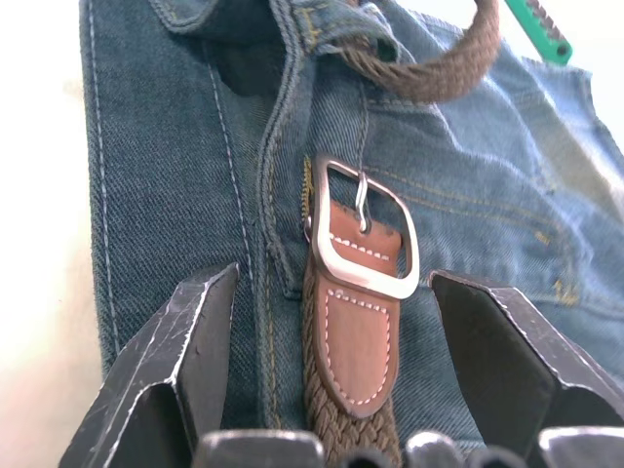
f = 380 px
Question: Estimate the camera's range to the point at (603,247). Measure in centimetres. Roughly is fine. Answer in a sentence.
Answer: The point at (603,247) sits 24 centimetres from the camera.

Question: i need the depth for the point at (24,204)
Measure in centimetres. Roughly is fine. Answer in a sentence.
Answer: The point at (24,204) has a depth from the camera of 9 centimetres.

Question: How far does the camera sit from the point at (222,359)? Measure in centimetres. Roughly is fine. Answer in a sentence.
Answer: From where the picture was taken, the point at (222,359) is about 8 centimetres away.

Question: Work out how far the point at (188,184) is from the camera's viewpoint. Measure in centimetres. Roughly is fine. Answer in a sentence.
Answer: Seen from the camera, the point at (188,184) lies at a depth of 11 centimetres.

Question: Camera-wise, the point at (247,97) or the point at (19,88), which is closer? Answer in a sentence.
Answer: Between the point at (247,97) and the point at (19,88), the lens is nearest to the point at (19,88).

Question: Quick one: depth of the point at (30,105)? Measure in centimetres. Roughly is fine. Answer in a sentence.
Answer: The estimated depth of the point at (30,105) from the camera is 10 centimetres.

